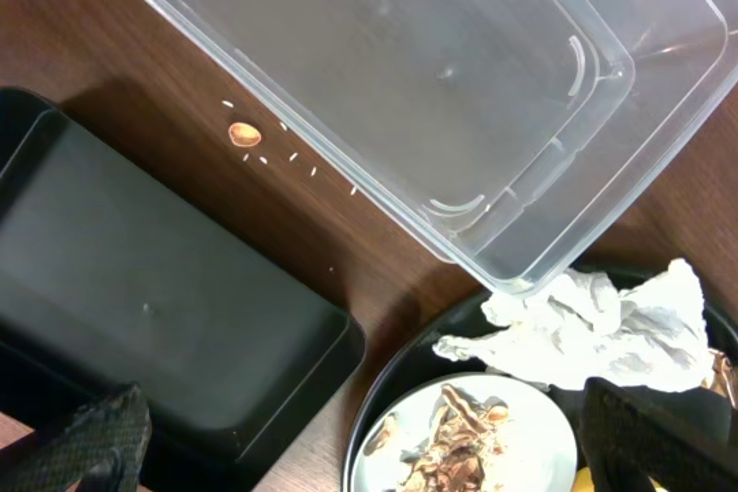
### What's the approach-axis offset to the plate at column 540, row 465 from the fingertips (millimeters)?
about 180mm

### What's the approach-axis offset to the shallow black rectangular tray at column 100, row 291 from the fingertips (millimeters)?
about 195mm

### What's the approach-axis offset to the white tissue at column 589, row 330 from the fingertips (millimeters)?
about 189mm

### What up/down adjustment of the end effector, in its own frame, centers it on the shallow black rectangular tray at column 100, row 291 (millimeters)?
94mm down

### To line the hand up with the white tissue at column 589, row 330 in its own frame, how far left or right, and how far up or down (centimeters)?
16.0cm right, 12.2cm down

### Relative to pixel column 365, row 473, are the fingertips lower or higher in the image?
higher

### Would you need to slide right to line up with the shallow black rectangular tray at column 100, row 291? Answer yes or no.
no

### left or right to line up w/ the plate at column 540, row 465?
right

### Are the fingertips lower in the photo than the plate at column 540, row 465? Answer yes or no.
no

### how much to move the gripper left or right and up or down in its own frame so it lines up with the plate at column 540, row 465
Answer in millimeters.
144mm right, 254mm down

